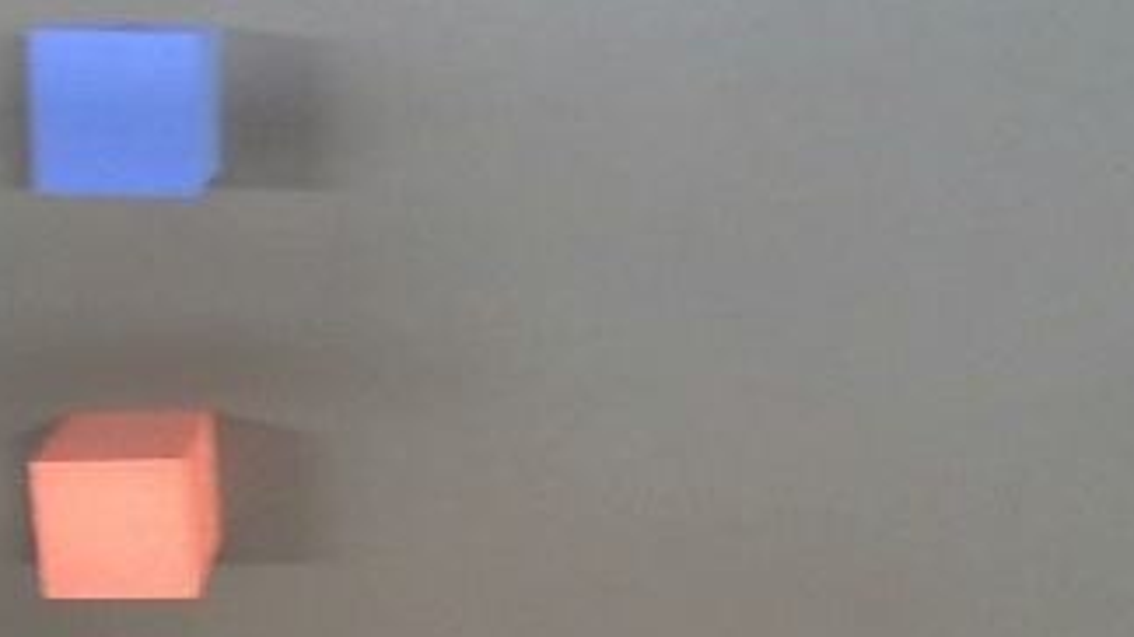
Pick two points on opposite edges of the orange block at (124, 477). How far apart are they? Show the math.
Physical span: about 7.7 cm
Opposite edges: (124, 414), (124, 596)
Span in the image = 596 - 414 = 182 px
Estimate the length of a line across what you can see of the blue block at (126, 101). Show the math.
Physical span: about 6.0 cm
Opposite edges: (126, 29), (126, 194)
Span in the image = 194 - 29 = 165 px
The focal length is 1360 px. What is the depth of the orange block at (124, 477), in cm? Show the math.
Depth = focal length * physical span / span in the image = 1360 * 7.7 / 182 = 57.5 cm
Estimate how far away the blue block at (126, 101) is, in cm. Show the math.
Depth = focal length * physical span / span in the image = 1360 * 6.0 / 165 = 49.5 cm
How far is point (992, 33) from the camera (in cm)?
53.8
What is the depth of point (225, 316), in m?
0.577
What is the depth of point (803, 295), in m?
0.569
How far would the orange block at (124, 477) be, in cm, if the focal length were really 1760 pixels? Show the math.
Depth = focal length * physical span / span in the image = 1760 * 7.7 / 182 = 74.5 cm
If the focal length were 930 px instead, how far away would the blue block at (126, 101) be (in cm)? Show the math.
Depth = focal length * physical span / span in the image = 930 * 6.0 / 165 = 33.8 cm
